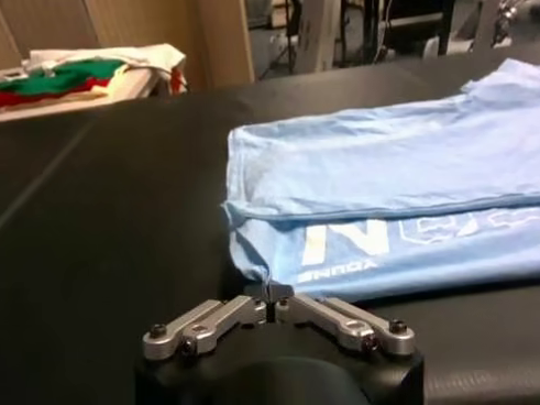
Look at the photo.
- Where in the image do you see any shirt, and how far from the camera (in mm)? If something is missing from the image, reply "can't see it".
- column 417, row 176, 331 mm
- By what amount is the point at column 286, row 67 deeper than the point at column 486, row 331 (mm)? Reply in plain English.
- Around 3409 mm, I think.
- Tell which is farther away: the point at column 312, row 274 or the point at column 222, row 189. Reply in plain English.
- The point at column 222, row 189, by depth.
